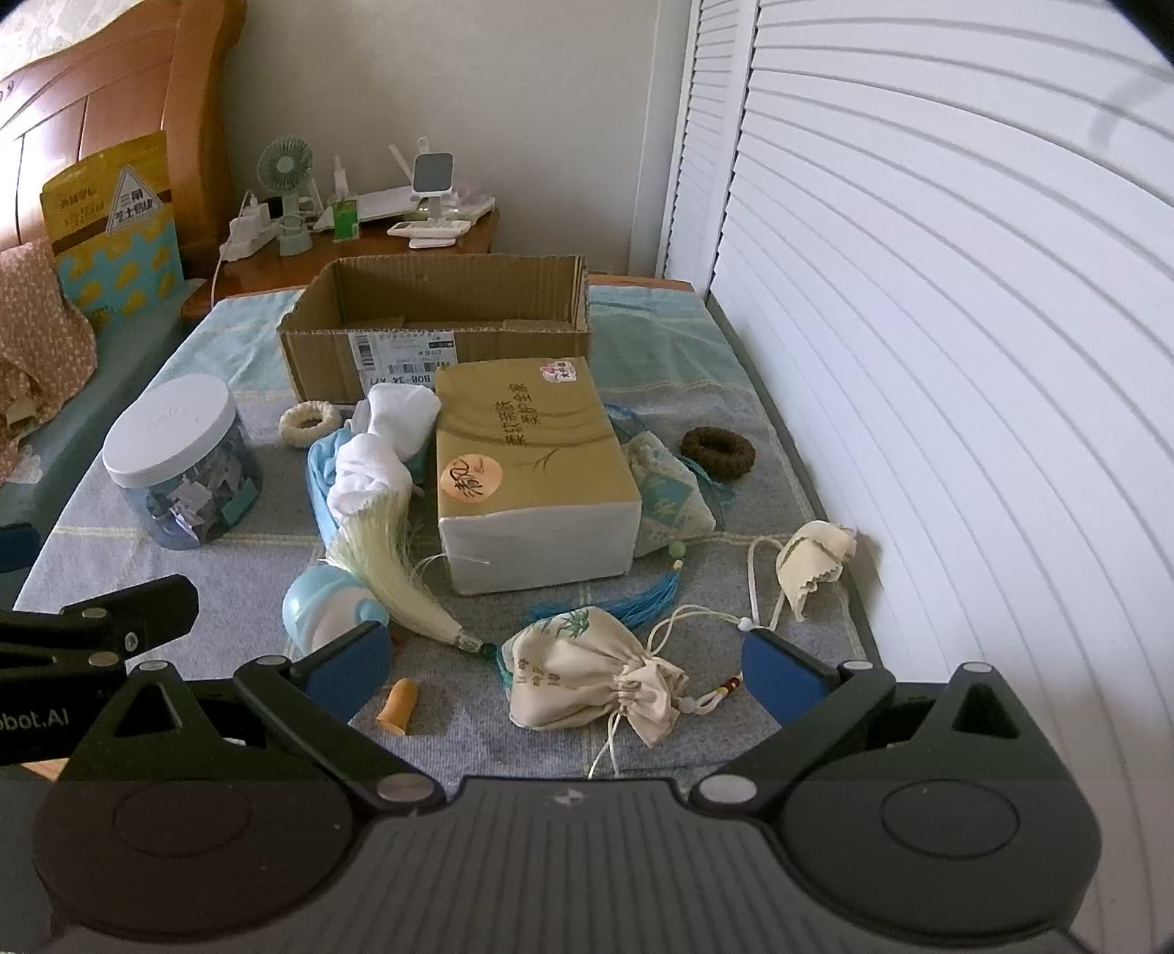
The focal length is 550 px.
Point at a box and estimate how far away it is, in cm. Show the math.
Position in the image: (536, 488)
Edges: (438, 481), (626, 462)
Size in pixels = √((626 − 438)² + (481 − 462)²) = 189 px
True size ≈ 9.3 cm
Depth = focal length × true size ÷ size in pixels = 550 × 9.3 ÷ 189 = 27.1 cm
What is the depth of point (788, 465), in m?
0.376
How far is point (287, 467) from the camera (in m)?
0.349
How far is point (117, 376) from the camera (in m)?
0.584
